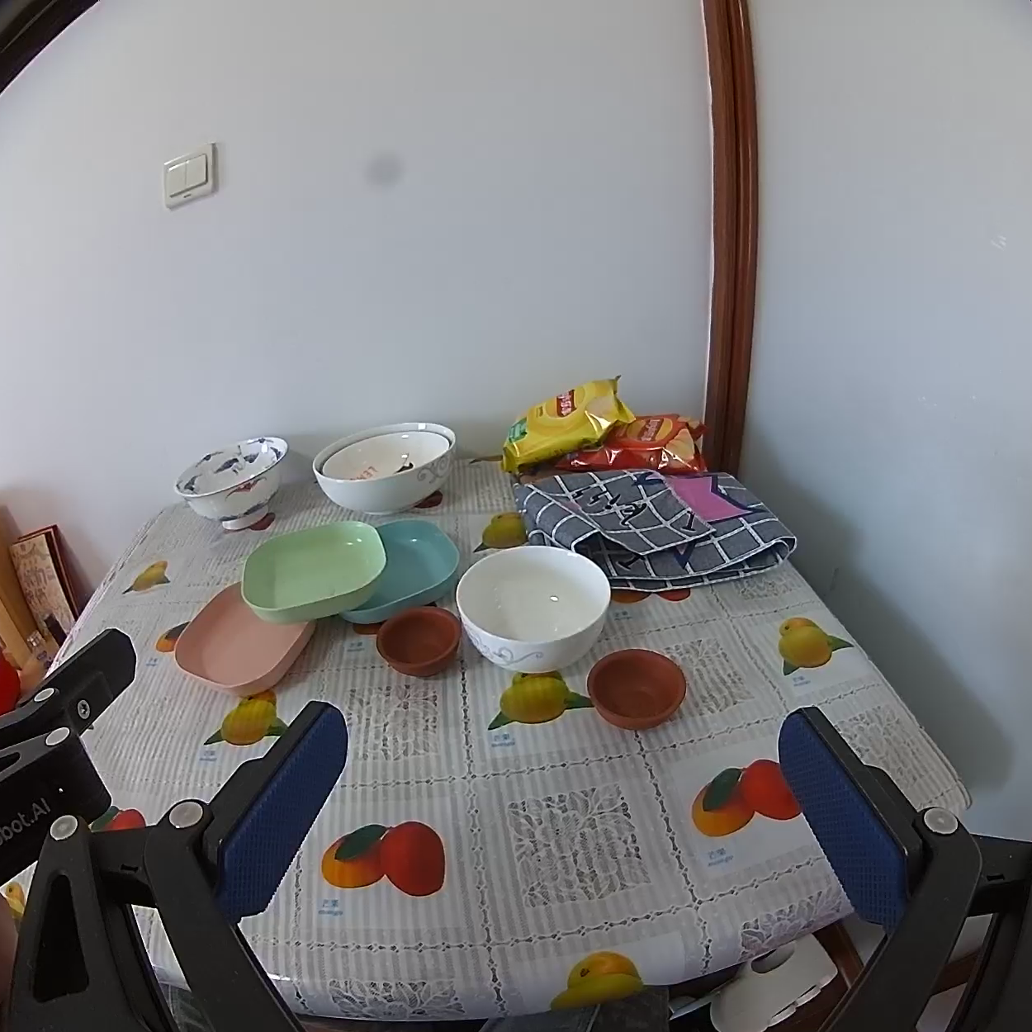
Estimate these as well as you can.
Question: Quick one: depth of the white bowl?
Answer: about 17.4 inches

Question: More than 10 inches wide: is that true of the white bowl? True or false?
Answer: false

